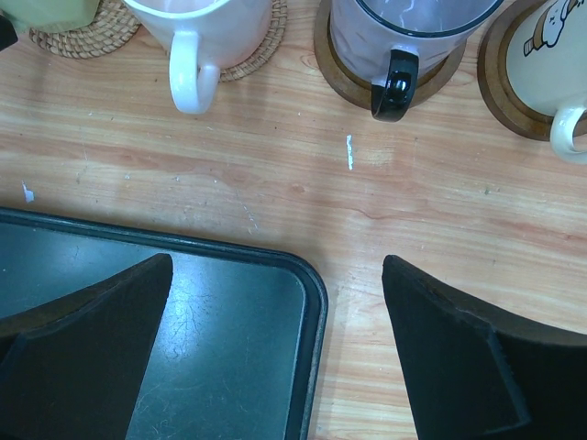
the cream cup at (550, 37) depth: 20.9 centimetres.
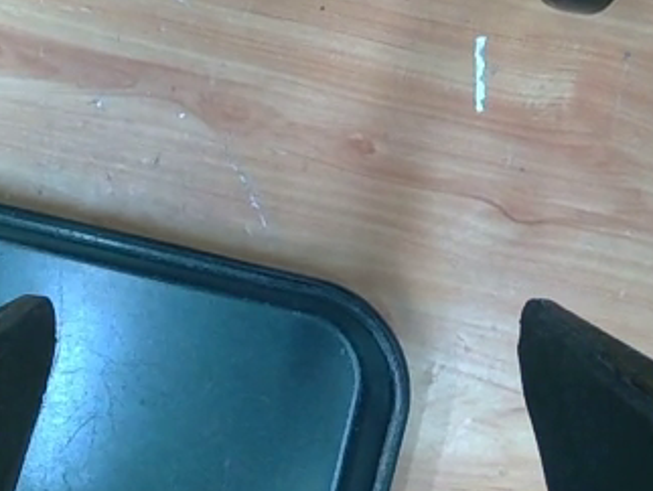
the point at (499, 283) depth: 27.6 centimetres.
